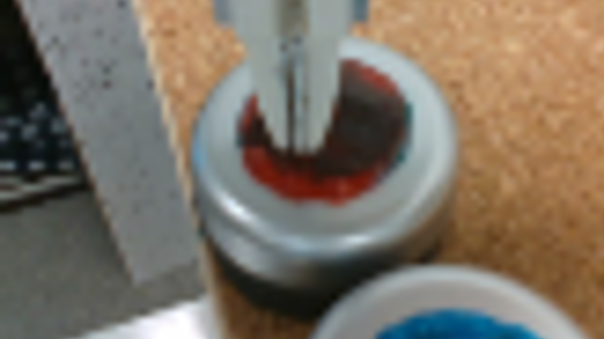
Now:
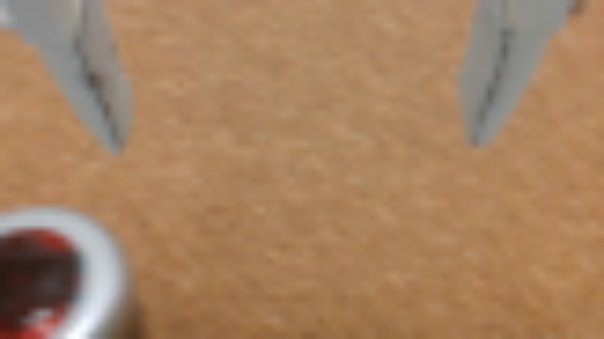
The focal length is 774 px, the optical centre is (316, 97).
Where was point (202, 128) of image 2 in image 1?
[539, 3]
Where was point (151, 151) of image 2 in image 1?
[471, 15]
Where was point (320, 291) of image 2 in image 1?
out of view
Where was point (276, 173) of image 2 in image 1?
out of view
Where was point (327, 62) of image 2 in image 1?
out of view
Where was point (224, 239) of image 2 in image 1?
[557, 140]
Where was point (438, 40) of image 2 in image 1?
out of view
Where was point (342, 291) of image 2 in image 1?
out of view
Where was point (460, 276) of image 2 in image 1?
out of view
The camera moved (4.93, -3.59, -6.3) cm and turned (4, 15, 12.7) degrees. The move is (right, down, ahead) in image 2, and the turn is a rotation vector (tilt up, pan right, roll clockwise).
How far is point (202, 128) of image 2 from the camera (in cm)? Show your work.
In image 1: (539, 3)
Lens distortion: small
Corrected for the turn = (539, 3) rotated by (-4, -15, -12.7) degrees = (312, 37)
Disparity in x = 312 - 202 = 110 px
Pixels from centre = 312 - 316 = -4 px
Depth = (focal length × move right - pixels from centre × move ahead) / disparity = (774 × 4.93 - (-4) × (-6.3)) / 110 = (3815.82 - 25.2) / 110 = 3790.62 / 110 = 34.5 cm
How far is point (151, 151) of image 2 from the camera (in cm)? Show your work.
In image 1: (471, 15)
Lens distortion: small
Corrected for the turn = (471, 15) rotated by (-4, -15, -12.7) degrees = (252, 61)
Disparity in x = 252 - 151 = 101 px
Pixels from centre = 252 - 316 = -64 px
Depth = (focal length × move right - pixels from centre × move ahead) / disparity = (774 × 4.93 - (-64) × (-6.3)) / 101 = (3815.82 - 403.2) / 101 = 3412.62 / 101 = 33.8 cm
